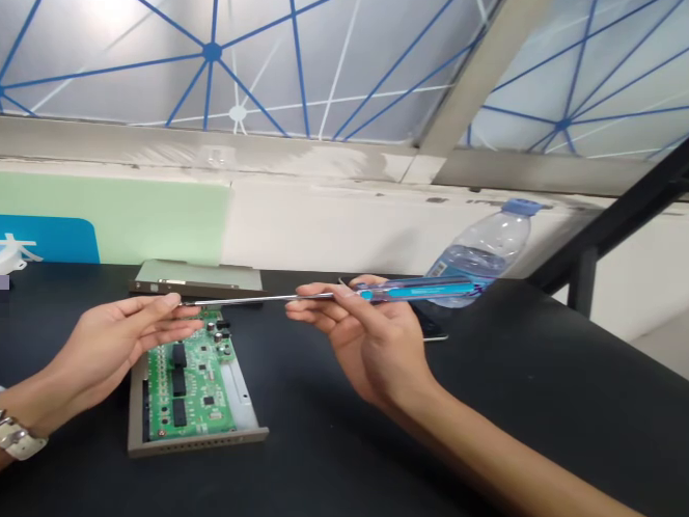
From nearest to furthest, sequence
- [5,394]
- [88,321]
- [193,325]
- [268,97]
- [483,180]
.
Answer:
[5,394]
[88,321]
[193,325]
[268,97]
[483,180]

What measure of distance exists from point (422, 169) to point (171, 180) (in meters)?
0.381

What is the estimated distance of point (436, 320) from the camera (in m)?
0.521

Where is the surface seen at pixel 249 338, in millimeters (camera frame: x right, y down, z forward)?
(-101, 119, 355)

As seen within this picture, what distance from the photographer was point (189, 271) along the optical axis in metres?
0.440

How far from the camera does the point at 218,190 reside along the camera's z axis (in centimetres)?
40.4

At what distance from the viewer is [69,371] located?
0.170 metres

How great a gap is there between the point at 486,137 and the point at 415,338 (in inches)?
20.56

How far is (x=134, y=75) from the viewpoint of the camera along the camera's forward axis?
0.329 metres

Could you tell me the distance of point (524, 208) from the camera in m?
0.481

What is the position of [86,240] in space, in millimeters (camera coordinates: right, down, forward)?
(-351, -34, 370)

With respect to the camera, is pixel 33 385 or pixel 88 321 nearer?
pixel 33 385

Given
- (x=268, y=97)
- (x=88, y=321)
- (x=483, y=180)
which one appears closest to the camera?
(x=88, y=321)

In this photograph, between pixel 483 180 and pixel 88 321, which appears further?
pixel 483 180

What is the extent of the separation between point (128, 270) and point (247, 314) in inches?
8.75

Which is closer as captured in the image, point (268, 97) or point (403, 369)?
point (403, 369)

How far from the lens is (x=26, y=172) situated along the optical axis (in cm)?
29.6

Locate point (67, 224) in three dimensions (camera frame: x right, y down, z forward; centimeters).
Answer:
(-36.3, -6.4, 34.6)

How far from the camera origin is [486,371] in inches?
18.00

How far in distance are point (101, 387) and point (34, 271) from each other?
0.291m

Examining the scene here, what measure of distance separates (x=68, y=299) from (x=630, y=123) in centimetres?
94.7

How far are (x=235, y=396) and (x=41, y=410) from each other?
0.158 m

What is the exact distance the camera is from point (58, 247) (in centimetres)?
35.9
